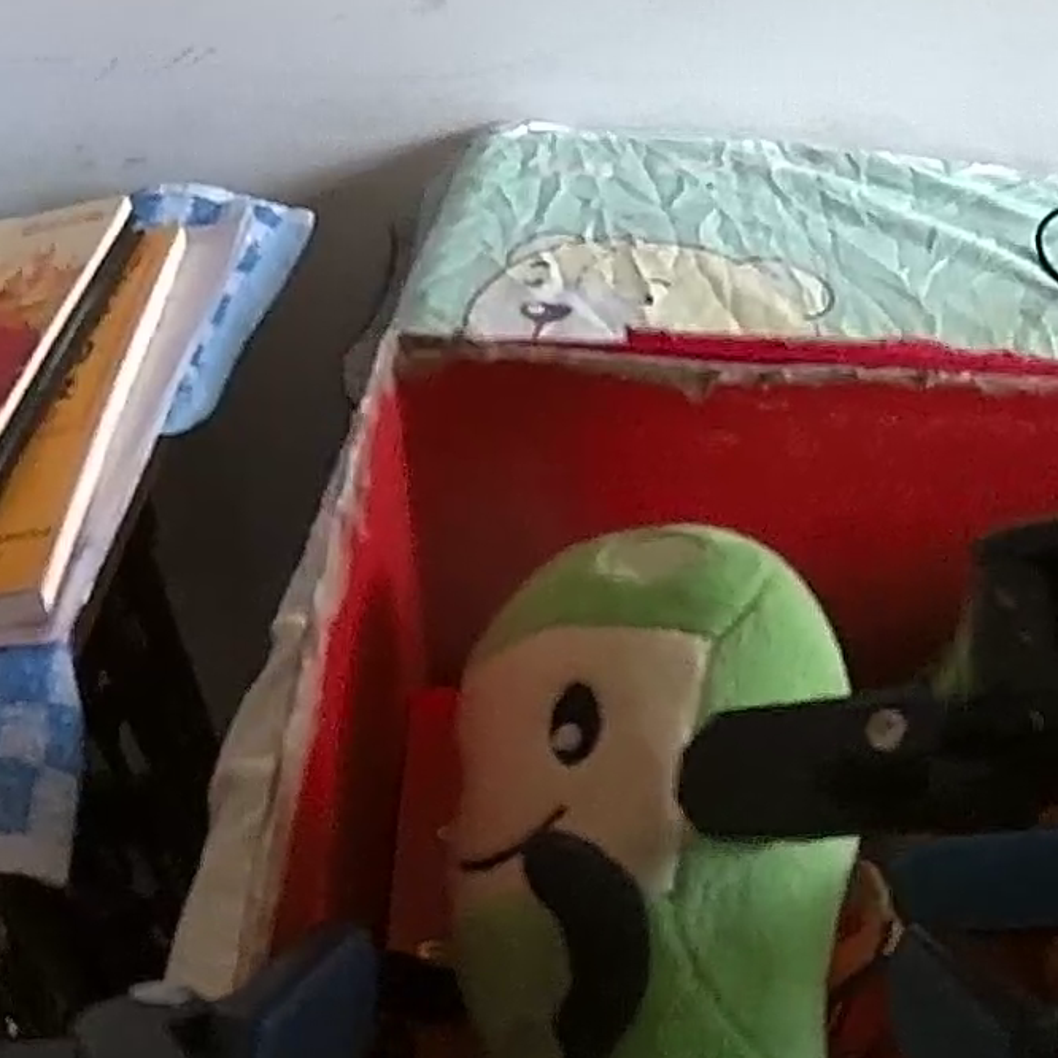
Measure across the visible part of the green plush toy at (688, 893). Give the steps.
True size ≈ 6.2 cm
Opposite edges: (453, 893), (844, 893)
Apparent size = 844 - 453 = 391 px
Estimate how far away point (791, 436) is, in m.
0.244
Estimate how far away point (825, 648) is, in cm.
20.0
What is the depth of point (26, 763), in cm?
32.0
